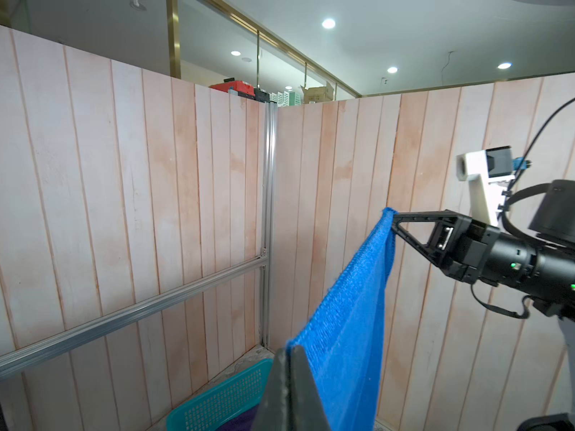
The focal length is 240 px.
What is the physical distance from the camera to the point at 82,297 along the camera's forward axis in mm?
559

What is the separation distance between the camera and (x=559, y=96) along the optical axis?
1.650ft

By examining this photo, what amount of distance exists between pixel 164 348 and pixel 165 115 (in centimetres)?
64.1

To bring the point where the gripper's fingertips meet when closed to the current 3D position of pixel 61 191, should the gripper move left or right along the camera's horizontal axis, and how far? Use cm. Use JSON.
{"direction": "left", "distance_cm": 47.2}

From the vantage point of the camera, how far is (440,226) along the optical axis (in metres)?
0.304

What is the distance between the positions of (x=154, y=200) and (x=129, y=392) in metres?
0.507

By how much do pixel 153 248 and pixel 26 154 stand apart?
310mm

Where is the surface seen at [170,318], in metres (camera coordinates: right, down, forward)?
(-0.362, 0.299, 0.742)

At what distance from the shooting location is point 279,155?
0.938m

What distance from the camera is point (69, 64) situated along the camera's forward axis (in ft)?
1.630

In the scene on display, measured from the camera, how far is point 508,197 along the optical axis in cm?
29.0

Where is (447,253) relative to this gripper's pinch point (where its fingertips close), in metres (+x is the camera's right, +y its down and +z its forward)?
(0.201, -0.009, 0.208)

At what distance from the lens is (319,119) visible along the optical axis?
0.826m

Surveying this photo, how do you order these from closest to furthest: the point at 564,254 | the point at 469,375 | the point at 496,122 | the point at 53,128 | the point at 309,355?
1. the point at 309,355
2. the point at 564,254
3. the point at 53,128
4. the point at 496,122
5. the point at 469,375

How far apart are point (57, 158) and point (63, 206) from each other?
9.3 centimetres

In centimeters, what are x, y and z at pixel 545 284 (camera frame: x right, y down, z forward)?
(29.4, 7.4, 27.0)

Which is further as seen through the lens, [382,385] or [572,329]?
[382,385]

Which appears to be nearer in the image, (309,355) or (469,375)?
(309,355)

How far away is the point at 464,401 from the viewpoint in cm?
66.1

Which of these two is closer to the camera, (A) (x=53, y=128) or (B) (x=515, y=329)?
(A) (x=53, y=128)

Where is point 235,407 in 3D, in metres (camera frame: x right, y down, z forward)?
(-0.165, 0.572, 0.757)

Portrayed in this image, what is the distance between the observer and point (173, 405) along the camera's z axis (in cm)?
77.5

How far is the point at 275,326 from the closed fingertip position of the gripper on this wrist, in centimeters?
105.3

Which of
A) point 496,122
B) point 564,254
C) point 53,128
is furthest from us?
point 496,122

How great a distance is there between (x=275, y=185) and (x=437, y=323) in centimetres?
68.7

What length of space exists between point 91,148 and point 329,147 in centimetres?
64.1

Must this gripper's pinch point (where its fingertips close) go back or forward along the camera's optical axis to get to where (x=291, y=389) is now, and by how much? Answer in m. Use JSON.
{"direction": "back", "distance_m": 0.022}
